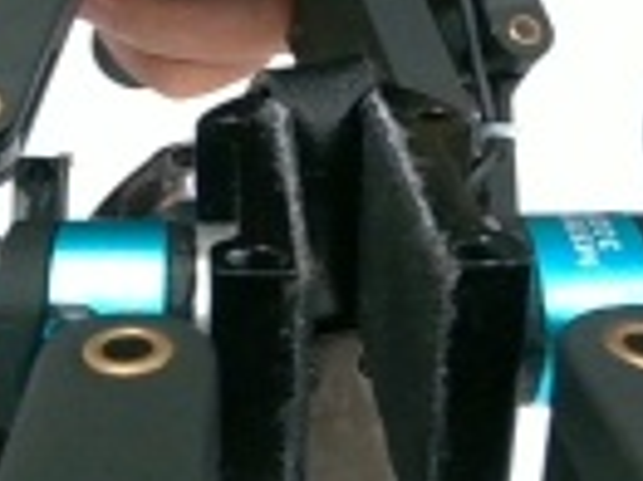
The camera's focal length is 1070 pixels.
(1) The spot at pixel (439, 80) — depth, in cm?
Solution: The camera is 15.8 centimetres from the spot at pixel (439, 80).
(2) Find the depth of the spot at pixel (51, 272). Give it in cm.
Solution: Estimated at 8.8 centimetres.
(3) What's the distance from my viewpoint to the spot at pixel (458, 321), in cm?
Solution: Roughly 8.3 centimetres.
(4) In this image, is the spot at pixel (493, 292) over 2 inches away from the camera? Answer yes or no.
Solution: yes
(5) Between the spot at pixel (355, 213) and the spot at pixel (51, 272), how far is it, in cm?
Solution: I'd say 3.6 centimetres.
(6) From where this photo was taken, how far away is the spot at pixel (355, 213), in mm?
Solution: Looks like 112 millimetres.
